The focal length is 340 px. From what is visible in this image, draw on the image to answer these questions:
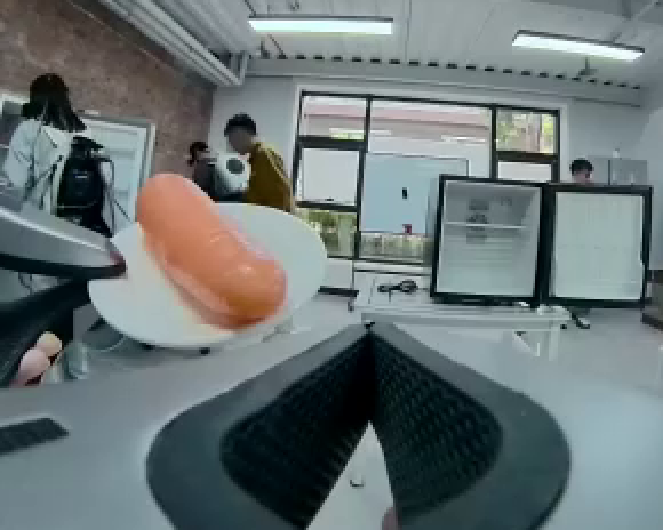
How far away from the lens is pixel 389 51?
10.790ft

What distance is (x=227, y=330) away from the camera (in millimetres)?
148

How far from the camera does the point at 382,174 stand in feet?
12.03

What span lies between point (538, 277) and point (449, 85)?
3.47 metres

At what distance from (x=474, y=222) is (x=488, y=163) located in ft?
10.07

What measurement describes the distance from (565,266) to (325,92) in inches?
150.85

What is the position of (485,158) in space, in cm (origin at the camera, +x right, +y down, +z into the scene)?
(194.0, -125.8, 391.1)

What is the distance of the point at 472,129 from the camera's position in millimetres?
3873

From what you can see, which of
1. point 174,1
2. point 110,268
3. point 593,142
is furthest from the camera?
point 593,142

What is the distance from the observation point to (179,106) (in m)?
3.44

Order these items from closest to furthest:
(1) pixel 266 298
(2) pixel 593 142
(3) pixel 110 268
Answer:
1. (1) pixel 266 298
2. (3) pixel 110 268
3. (2) pixel 593 142

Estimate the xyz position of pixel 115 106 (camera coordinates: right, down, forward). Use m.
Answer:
(-1.935, -1.254, 2.570)

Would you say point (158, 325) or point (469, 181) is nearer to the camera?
point (158, 325)

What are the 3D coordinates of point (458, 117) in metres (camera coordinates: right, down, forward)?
(1.611, -1.805, 3.879)

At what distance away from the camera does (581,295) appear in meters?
1.05

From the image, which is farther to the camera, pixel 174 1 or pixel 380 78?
pixel 380 78

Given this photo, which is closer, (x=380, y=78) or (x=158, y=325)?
(x=158, y=325)

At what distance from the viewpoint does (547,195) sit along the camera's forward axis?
3.534 feet

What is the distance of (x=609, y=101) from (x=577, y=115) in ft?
1.75

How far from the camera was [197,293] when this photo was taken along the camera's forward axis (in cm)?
16.0

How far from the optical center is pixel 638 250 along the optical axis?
3.185 feet

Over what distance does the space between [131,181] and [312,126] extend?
2896 millimetres

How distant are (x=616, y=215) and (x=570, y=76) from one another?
3.54 m
